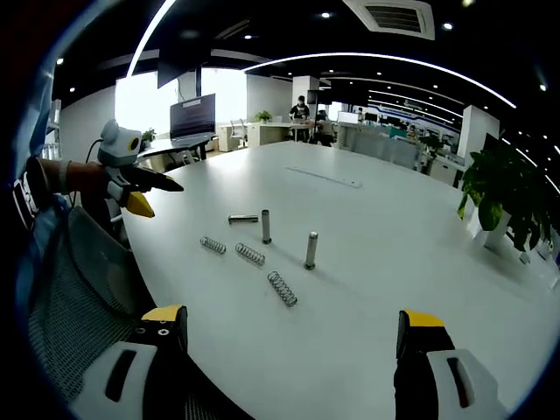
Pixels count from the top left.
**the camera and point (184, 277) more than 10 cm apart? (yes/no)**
Yes.

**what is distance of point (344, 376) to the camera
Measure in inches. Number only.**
5.2

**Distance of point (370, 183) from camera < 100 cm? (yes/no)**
Yes.

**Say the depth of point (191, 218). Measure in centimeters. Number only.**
36.8

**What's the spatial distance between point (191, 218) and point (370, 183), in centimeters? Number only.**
56.6

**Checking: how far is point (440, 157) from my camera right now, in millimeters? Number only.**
2106

